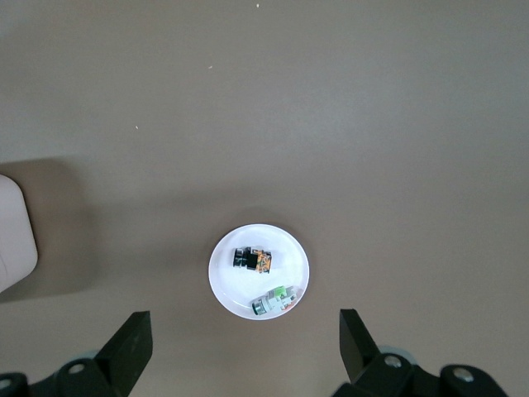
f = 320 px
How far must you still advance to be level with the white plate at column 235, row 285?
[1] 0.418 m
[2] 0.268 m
1
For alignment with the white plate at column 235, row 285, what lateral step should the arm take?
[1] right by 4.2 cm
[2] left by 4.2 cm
2
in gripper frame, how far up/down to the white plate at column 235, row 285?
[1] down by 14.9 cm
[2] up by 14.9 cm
1
